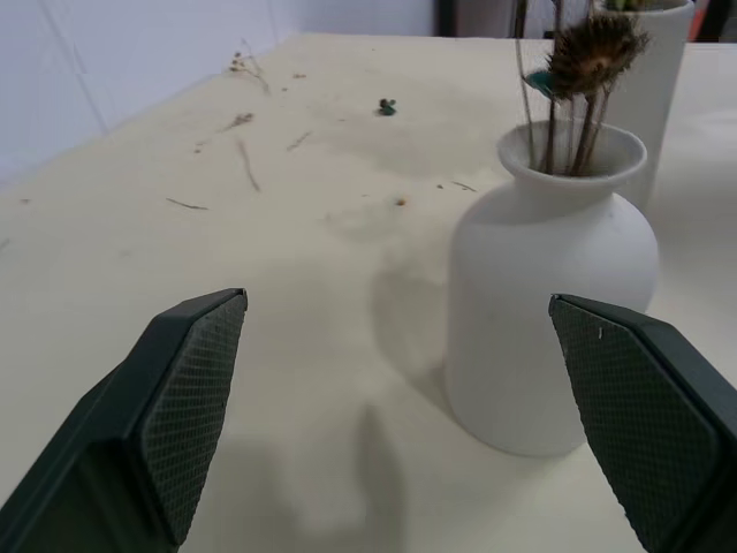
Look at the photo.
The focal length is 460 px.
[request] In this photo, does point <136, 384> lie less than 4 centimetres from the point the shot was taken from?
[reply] no
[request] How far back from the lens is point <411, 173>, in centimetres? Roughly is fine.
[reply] 43 centimetres
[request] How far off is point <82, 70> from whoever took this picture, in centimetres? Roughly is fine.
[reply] 54 centimetres
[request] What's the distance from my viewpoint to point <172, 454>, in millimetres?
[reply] 65 millimetres
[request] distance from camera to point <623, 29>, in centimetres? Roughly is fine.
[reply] 13 centimetres
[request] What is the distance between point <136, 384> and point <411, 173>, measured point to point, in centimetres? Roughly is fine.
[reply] 39 centimetres
